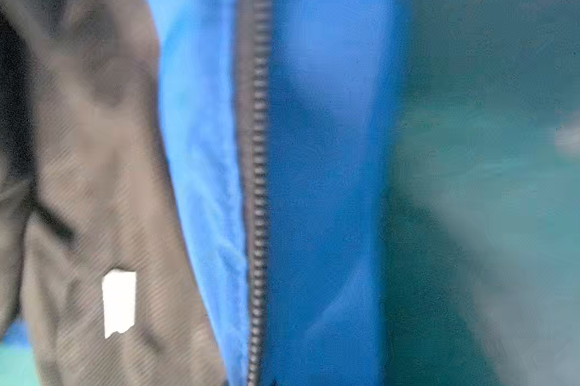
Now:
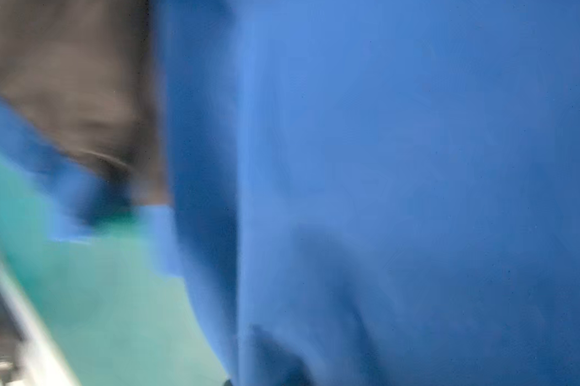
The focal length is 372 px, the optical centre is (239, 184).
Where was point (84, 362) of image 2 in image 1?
out of view
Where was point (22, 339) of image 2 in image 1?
out of view
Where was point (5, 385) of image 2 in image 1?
out of view
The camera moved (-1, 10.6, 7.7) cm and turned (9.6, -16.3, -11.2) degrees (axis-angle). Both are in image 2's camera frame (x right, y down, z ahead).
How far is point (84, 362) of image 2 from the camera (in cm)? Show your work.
Same point in image 1: out of view, so can't triangulate
Estimated depth ~ 28.0 cm
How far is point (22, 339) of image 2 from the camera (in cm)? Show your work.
Same point in image 1: out of view, so can't triangulate
Estimated depth ~ 37.0 cm
